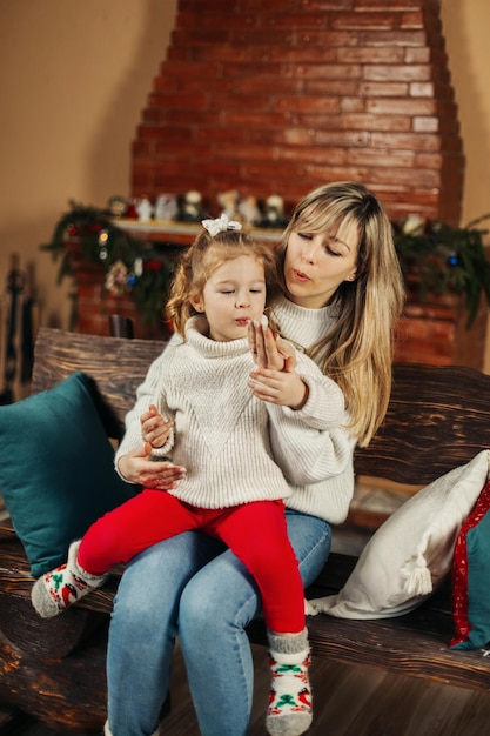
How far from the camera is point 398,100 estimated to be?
3.97m

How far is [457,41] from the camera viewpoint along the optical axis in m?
4.21

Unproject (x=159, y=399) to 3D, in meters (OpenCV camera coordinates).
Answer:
(-0.17, 0.06, 1.90)

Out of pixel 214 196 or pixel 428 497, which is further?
pixel 214 196

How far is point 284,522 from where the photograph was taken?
5.72ft

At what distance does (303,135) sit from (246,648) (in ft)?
9.60

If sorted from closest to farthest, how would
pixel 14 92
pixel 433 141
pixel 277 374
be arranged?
pixel 277 374, pixel 433 141, pixel 14 92

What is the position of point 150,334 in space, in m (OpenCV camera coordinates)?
(-0.42, -0.15, 4.29)

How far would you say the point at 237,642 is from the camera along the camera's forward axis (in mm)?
1622

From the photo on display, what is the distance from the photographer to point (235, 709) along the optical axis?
5.29 ft

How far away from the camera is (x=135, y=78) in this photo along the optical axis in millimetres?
4871

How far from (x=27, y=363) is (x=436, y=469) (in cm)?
308

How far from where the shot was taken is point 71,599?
184 cm

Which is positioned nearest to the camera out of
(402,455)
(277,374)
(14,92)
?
(277,374)

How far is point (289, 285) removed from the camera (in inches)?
76.0

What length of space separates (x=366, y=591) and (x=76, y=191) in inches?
145

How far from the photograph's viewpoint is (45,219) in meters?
5.11

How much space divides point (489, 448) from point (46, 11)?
3.91 meters

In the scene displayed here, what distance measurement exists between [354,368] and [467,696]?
98 centimetres

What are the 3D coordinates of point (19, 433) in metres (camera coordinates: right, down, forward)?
(-0.48, 0.14, 2.02)

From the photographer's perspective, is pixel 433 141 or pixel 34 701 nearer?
pixel 34 701

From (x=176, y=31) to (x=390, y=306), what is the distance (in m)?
2.85
